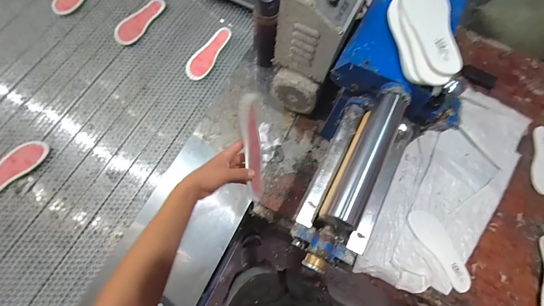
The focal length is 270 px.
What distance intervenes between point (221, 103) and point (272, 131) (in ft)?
0.589

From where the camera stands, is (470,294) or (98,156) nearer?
(470,294)

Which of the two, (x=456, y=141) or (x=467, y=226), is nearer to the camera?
(x=467, y=226)

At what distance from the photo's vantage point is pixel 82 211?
72.8 centimetres

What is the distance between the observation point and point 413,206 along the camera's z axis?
73.8cm

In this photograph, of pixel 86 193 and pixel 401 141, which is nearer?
pixel 401 141

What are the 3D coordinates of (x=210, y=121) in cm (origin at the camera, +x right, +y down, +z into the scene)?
(-18.5, -9.3, 80.1)

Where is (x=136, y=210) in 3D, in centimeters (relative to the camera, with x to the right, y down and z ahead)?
(-37.3, 15.8, 73.1)

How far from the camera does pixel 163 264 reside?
398mm

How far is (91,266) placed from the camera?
2.251ft

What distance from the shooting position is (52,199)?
2.401 ft

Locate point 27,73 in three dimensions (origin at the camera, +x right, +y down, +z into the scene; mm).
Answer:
(-758, -246, 827)

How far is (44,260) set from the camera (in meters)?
0.683

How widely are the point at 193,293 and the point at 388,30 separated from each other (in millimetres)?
726

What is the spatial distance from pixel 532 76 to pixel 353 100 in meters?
0.813

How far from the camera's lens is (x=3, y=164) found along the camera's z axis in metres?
0.721

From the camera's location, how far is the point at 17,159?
73.5 cm

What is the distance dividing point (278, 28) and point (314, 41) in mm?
85

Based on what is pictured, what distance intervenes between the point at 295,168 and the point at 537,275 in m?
0.687

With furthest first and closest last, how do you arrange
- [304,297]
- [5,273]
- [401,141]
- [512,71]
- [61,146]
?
[512,71] → [61,146] → [5,273] → [401,141] → [304,297]

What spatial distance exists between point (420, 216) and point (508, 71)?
2.080ft

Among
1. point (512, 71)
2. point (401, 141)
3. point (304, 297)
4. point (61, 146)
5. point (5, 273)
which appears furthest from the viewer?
point (512, 71)

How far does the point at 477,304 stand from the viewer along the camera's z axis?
0.672m
